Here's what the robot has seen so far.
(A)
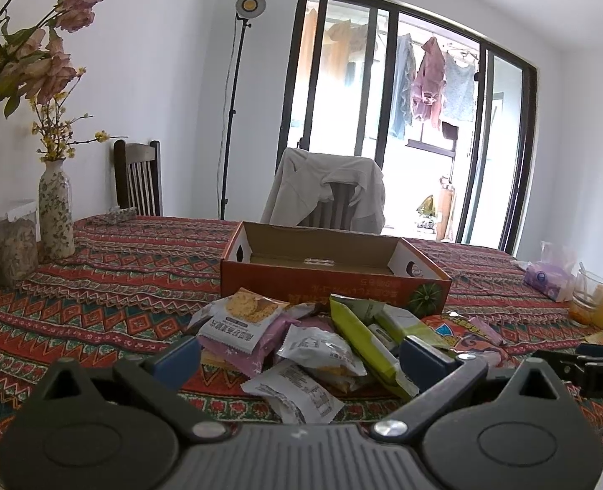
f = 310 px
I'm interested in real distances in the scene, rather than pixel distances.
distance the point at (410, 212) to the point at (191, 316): 400 cm.
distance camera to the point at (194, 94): 176 cm.
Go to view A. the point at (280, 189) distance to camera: 142 cm.
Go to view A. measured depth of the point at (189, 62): 152 cm.
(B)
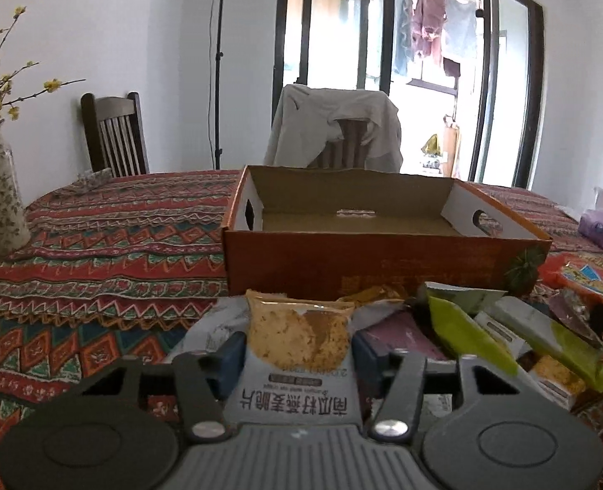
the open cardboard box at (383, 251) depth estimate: 23 cm.
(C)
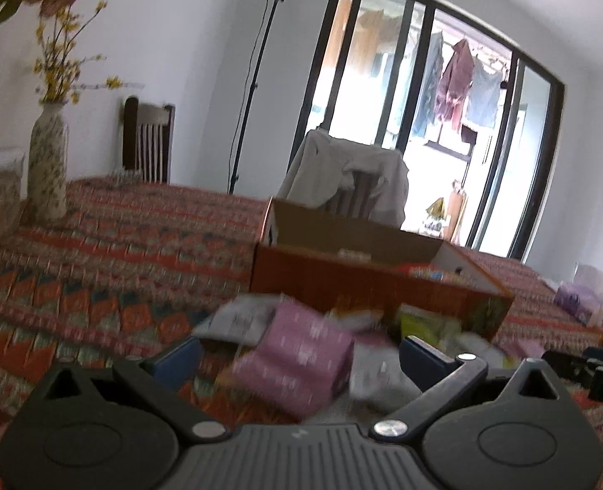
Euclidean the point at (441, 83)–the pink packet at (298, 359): 314 cm.
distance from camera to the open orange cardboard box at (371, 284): 31 cm.
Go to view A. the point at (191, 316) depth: 38 cm.
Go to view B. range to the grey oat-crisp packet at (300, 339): 13 cm.
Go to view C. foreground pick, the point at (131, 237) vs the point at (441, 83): The point at (131, 237).
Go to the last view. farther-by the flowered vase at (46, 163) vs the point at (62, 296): 11 cm.
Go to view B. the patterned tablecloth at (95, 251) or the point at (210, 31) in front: The patterned tablecloth at (95, 251).
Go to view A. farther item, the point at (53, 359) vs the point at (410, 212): The point at (410, 212).
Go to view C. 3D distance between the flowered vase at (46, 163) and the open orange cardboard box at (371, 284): 49 cm.
